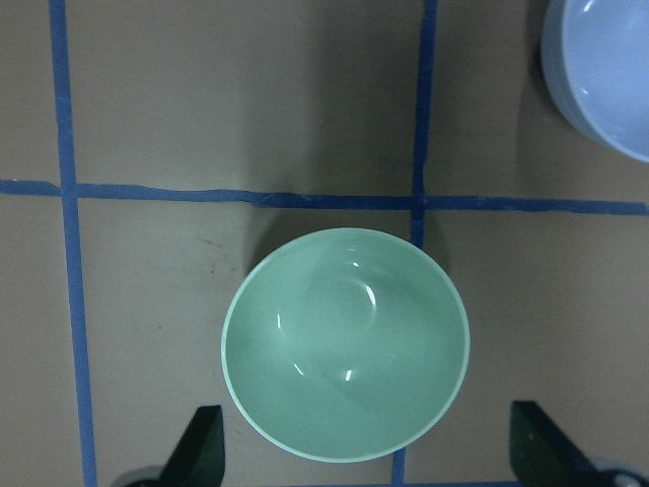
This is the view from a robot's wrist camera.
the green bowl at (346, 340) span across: 148mm
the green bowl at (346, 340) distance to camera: 349mm
